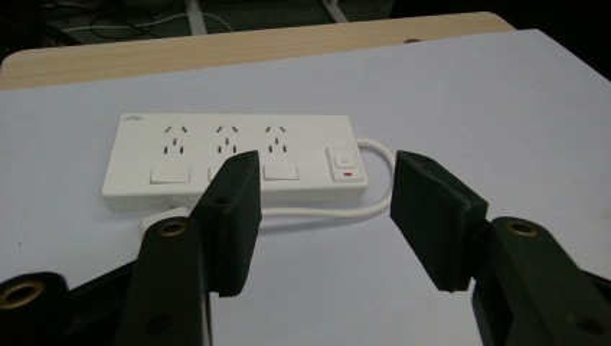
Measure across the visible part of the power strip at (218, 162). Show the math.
Real size ≈ 20.7 cm
Edges: (110, 162), (360, 162)
Apparent size = 360 - 110 = 250 px
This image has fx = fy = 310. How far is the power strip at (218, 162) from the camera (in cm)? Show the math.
Distance = focal length · real size / apparent size = 310 · 20.7 / 250 = 25.7 cm
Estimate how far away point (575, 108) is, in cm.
43.2
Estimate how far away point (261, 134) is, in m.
0.286
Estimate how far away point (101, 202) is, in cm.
25.1
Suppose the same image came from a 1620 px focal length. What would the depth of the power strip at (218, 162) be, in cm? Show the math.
Distance = focal length · real size / apparent size = 1620 · 20.7 / 250 = 134.1 cm
